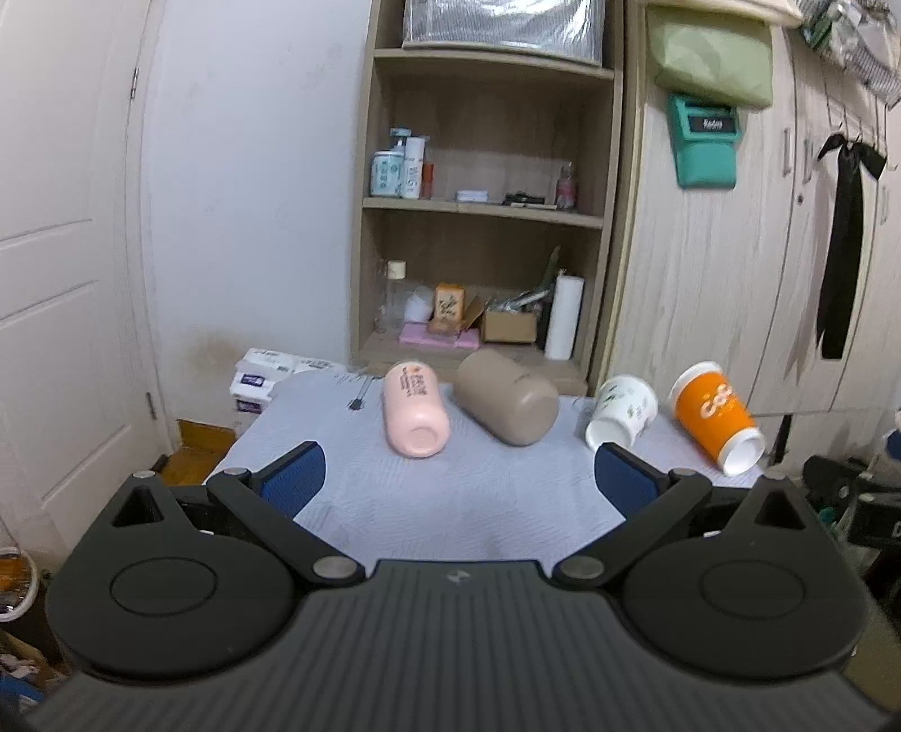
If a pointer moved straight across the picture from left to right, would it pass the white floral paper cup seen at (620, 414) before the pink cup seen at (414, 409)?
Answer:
No
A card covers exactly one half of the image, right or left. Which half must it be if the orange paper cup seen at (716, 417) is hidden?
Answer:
Right
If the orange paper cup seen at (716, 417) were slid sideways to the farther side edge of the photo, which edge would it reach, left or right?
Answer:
Left
